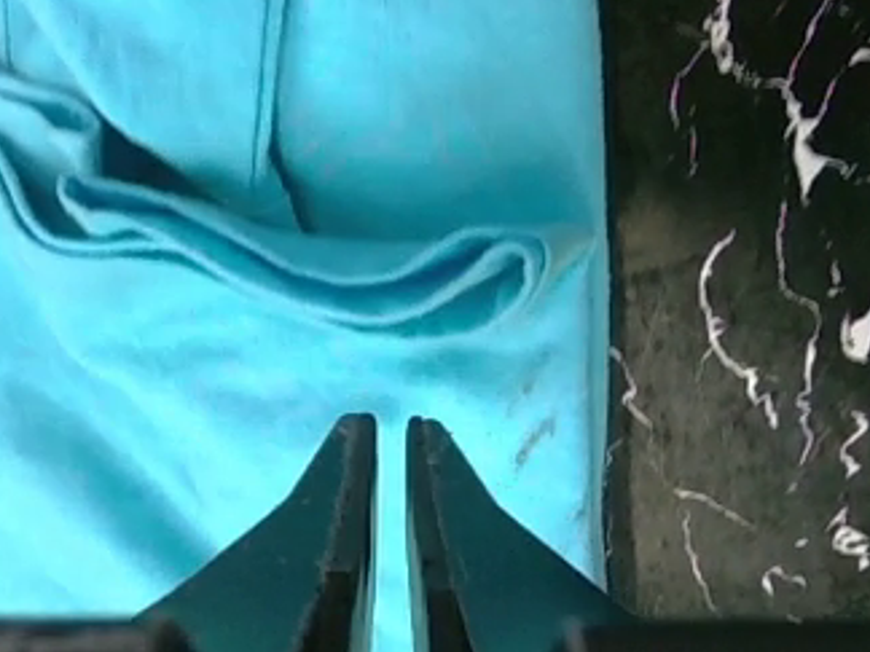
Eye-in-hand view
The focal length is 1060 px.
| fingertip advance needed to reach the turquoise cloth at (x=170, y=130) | 6.9 cm. |
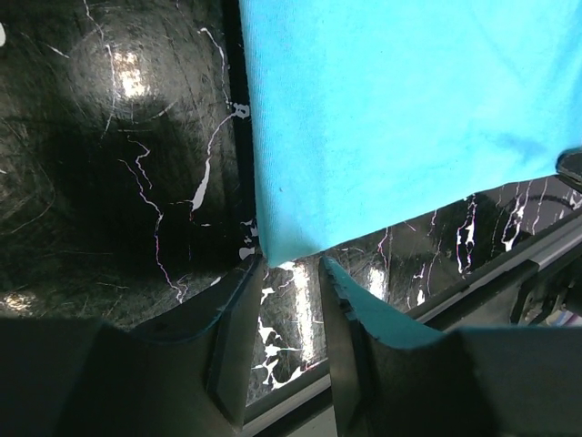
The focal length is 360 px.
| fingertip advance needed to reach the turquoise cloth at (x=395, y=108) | 5.2 cm. |
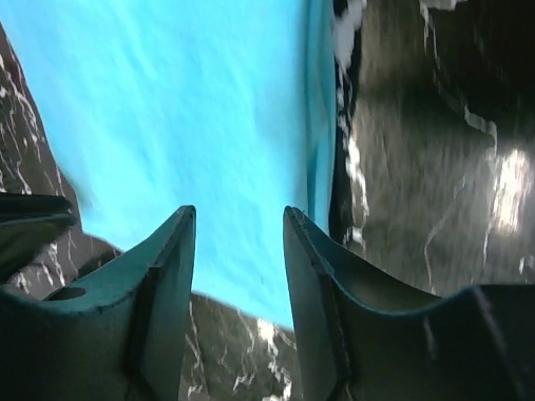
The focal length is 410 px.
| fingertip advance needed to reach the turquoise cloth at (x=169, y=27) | 9.3 cm. |
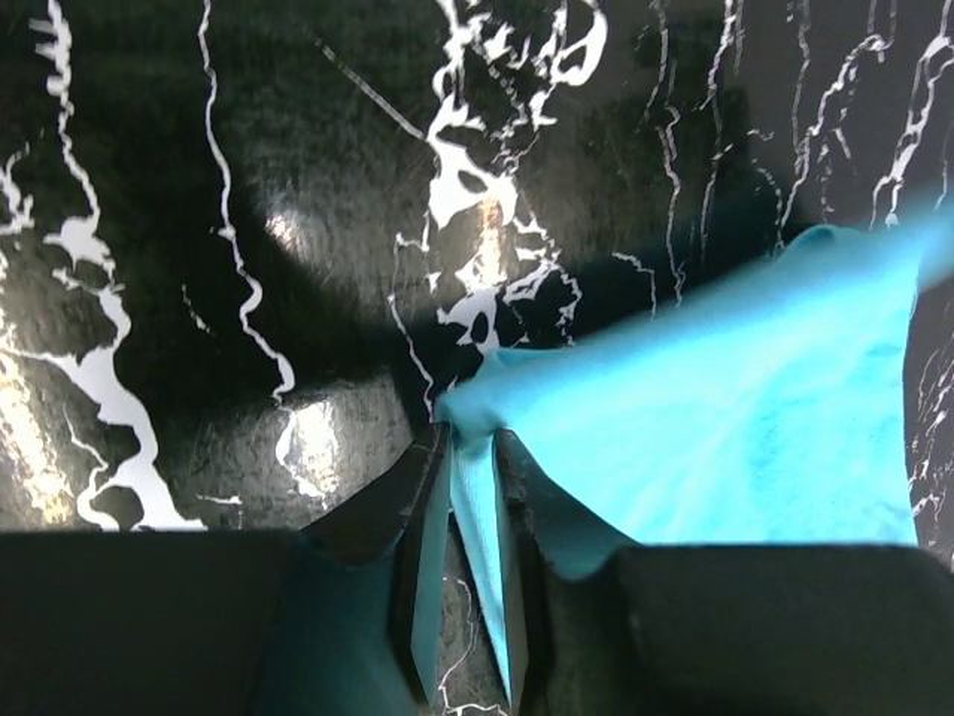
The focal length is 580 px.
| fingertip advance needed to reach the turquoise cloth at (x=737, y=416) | 4.6 cm. |
